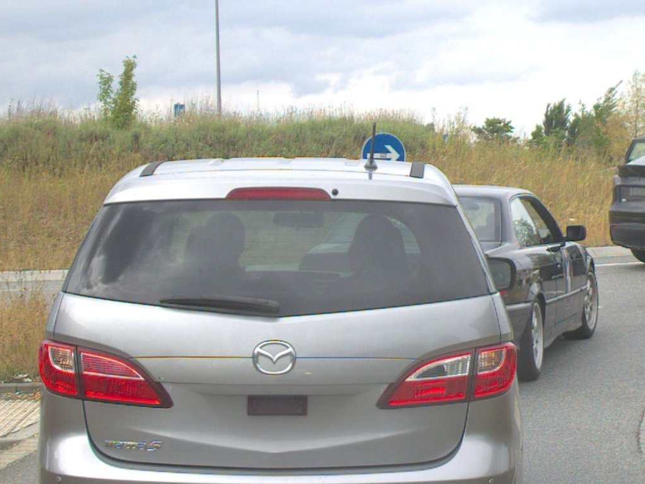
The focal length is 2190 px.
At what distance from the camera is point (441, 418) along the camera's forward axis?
23.9ft

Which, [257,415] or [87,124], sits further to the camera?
[87,124]

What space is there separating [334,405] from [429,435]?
372 millimetres

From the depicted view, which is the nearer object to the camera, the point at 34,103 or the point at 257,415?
the point at 257,415

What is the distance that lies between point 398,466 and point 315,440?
11.6 inches

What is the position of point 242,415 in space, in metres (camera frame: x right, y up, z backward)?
(-0.27, -0.59, -7.45)

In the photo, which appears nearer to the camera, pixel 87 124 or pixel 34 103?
pixel 87 124

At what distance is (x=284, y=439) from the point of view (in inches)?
289

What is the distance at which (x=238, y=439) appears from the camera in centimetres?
736

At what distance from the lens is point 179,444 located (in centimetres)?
730

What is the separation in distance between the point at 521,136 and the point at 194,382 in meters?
31.0

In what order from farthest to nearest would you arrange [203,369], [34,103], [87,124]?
[34,103]
[87,124]
[203,369]

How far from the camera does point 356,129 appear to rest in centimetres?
3569

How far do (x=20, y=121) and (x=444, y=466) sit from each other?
27989mm

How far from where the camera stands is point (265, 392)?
7.24 m

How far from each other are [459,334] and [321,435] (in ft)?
1.87

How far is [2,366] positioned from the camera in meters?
15.1

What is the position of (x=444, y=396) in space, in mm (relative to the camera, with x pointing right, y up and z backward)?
(408, -510, -7282)

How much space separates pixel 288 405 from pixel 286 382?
8cm

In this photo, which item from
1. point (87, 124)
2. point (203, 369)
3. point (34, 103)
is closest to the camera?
point (203, 369)

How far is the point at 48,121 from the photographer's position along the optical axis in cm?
3446

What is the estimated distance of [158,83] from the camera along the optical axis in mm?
37310

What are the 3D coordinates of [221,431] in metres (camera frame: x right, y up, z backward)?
(-0.34, -0.63, -7.38)
